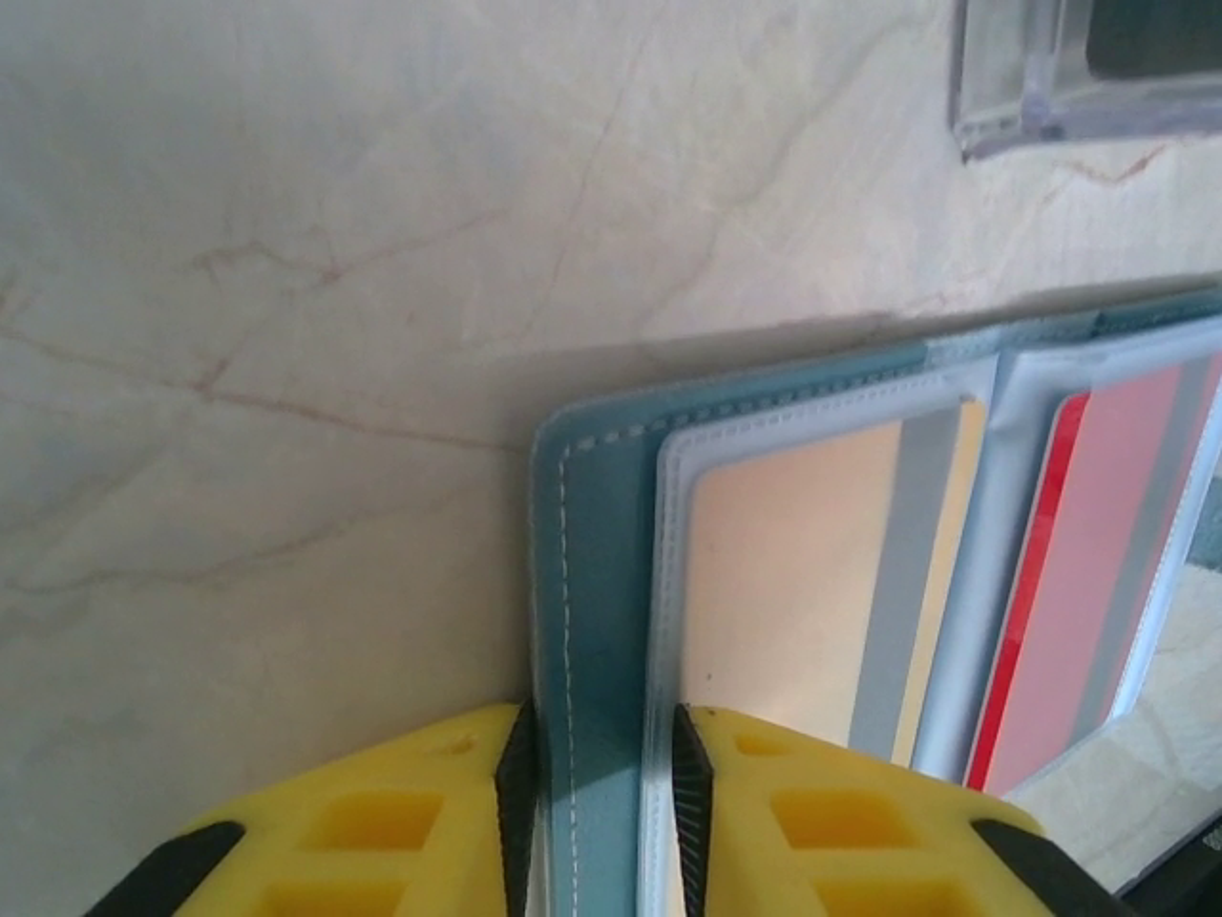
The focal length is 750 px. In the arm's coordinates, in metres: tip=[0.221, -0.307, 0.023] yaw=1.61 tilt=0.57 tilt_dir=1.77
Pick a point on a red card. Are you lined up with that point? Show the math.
Red card: pixel (1127, 574)
Where the gripper would land: (605, 743)
Error right in the image ≈ 0.120 m
Error up in the image ≈ -0.010 m, after correcting for the viewing angle (in raw pixels, the point is above the landing spot)
Image right, in the arm's axes = (cos(yaw), sin(yaw)) = (cos(1.61), sin(1.61)) = (-0.039, 0.999)
Image up, in the arm's axes = (-sin(yaw), cos(yaw)) = (-0.999, -0.039)
Move = error right × image right + error up × image up = 0.120 × (-0.039, 0.999) + (-0.010) × (-0.999, -0.039) = (0.005, 0.120) m
Goal = tip + move = (0.221, -0.307) + (0.005, 0.120) = (0.226, -0.187) m
Length of the move = √(0.005² + 0.120²) = 0.120 m
Lined up (within 0.02 m)? 0.120 ≥ 0.02, so no
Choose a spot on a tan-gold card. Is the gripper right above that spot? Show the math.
Tan-gold card: pixel (783, 593)
Where the gripper would land: (605, 743)
Error right in the image ≈ 0.027 m
Error up in the image ≈ 0.014 m
Image right, in the arm's axes = (cos(yaw), sin(yaw)) = (cos(1.61), sin(1.61)) = (-0.039, 0.999)
Image up, in the arm's axes = (-sin(yaw), cos(yaw)) = (-0.999, -0.039)
Move = error right × image right + error up × image up = 0.027 × (-0.039, 0.999) + 0.014 × (-0.999, -0.039) = (-0.015, 0.026) m
Goal = tip + move = (0.221, -0.307) + (-0.015, 0.026) = (0.206, -0.281) m
Length of the move = √((-0.015)² + 0.026²) = 0.030 m
Lined up (within 0.02 m)? 0.030 ≥ 0.02, so no
